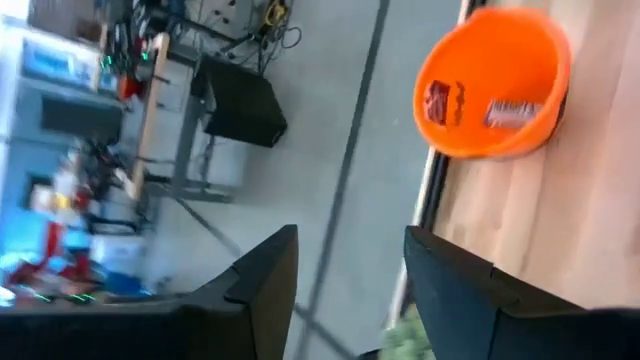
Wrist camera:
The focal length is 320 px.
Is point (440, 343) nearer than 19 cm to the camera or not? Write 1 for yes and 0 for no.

1

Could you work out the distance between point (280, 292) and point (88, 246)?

5357 mm.

